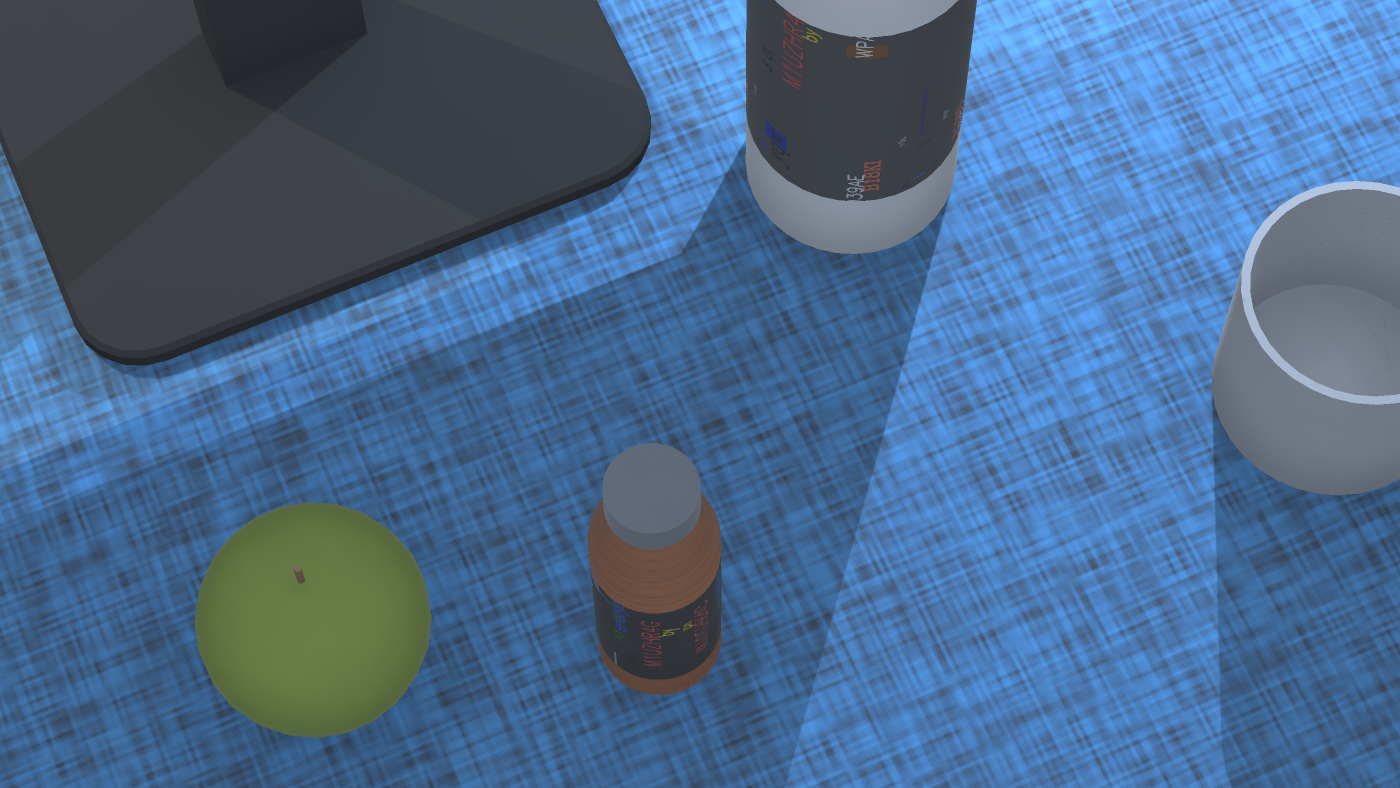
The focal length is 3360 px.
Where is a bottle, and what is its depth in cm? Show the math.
Pixel: (656, 571)
Endpoints: (590, 570), (720, 567)
Size in the image = √((720 − 590)² + (570 − 567)²) = 130 px
Physical size ≈ 4.1 cm
Depth = focal length × physical size / size in the image = 3360 × 4.1 / 130 = 106.0 cm
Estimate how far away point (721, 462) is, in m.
1.165
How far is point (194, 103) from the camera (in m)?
1.216
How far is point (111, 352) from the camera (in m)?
1.176
